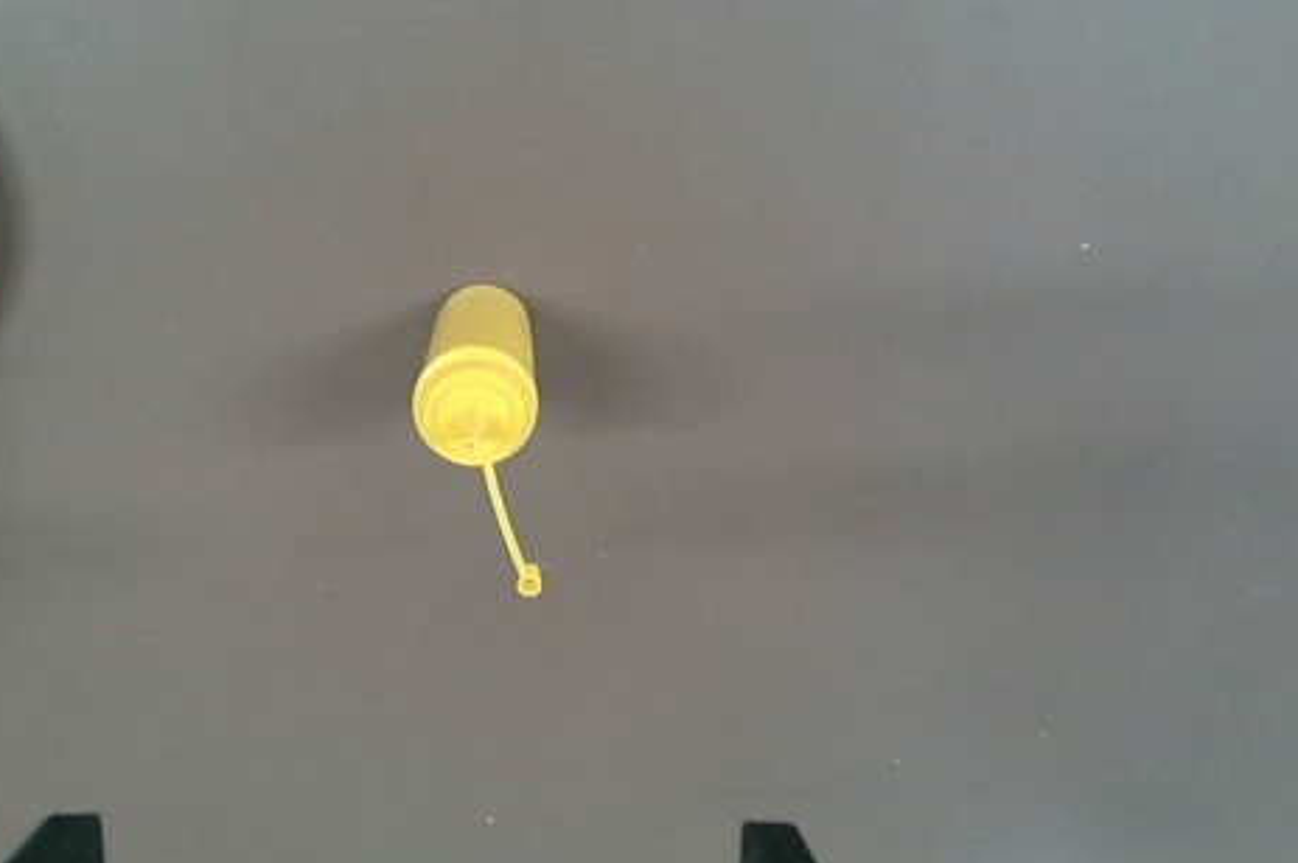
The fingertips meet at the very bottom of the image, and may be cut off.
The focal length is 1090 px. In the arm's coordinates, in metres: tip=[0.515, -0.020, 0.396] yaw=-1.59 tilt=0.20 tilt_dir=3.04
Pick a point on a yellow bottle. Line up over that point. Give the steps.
Yellow bottle: pixel (475, 388)
Where the gripper would land: (476, 399)
Gap right in the image ≈ -0.001 m
Gap up in the image ≈ 0.004 m
Image right, in the arm's axes = (cos(yaw), sin(yaw)) = (cos(-1.59), sin(-1.59)) = (-0.019, -1.000)
Image up, in the arm's axes = (-sin(yaw), cos(yaw)) = (1.000, -0.019)
Move = gap right × image right + gap up × image up = -0.001 × (-0.019, -1.000) + 0.004 × (1.000, -0.019) = (0.004, 0.001) m
New position = tip + move = (0.515, -0.020) + (0.004, 0.001) = (0.519, -0.019) m
Distance to move = √(0.004² + 0.001²) = 0.004 m
Lined up already (within 0.02 m)? 0.004 < 0.02, so yes
